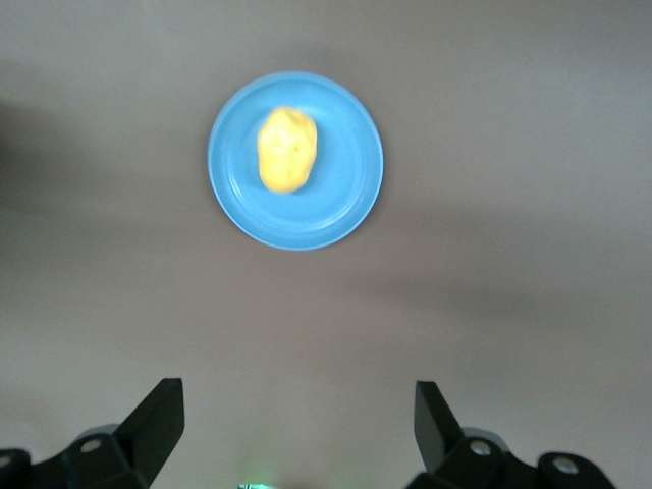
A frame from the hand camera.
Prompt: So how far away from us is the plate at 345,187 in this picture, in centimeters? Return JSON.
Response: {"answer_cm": 48.0}

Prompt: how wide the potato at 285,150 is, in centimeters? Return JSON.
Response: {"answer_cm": 6.4}

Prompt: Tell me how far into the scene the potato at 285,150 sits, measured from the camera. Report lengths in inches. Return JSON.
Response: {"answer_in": 16.1}

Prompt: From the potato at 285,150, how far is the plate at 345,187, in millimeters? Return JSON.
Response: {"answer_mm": 101}

